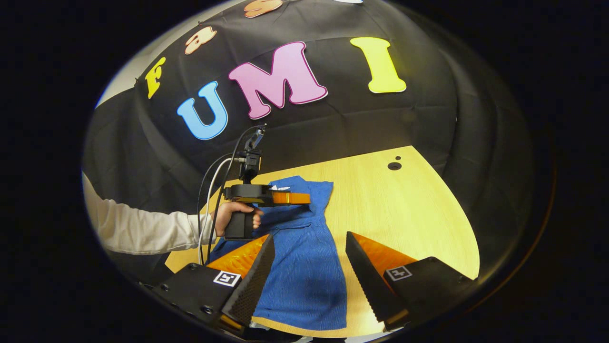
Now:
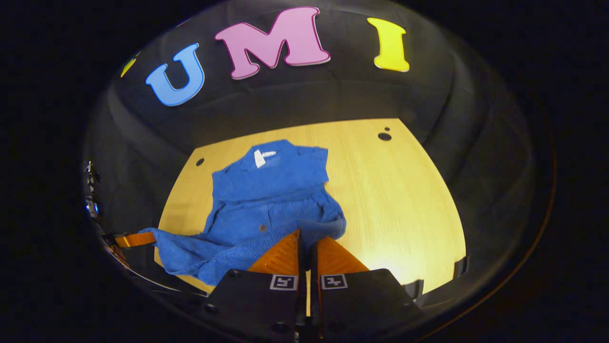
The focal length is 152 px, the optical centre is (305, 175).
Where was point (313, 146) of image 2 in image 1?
[322, 180]
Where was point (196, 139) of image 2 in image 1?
[226, 173]
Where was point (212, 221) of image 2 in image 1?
[224, 241]
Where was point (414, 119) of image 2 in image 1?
[426, 143]
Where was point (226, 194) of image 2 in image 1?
hidden
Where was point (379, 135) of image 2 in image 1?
[389, 165]
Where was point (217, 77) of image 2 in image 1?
[238, 116]
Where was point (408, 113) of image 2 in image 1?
[419, 137]
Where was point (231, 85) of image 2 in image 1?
[250, 124]
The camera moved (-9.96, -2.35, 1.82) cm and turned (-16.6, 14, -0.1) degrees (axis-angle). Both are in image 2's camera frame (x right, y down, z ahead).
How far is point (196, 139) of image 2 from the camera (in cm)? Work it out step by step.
Same point in image 1: (226, 173)
Lens distortion: too large to triangulate
Depth by eye ≈ 66.5 cm
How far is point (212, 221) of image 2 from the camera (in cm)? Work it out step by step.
Same point in image 1: (224, 241)
Lens distortion: too large to triangulate
Depth by eye ≈ 38.2 cm
